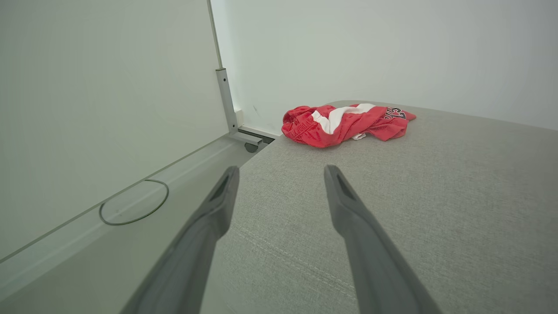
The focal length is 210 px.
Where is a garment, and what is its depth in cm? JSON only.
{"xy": [318, 127], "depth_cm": 34.7}
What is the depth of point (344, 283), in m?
0.204
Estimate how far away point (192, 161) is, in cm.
100.5
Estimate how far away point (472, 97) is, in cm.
55.5
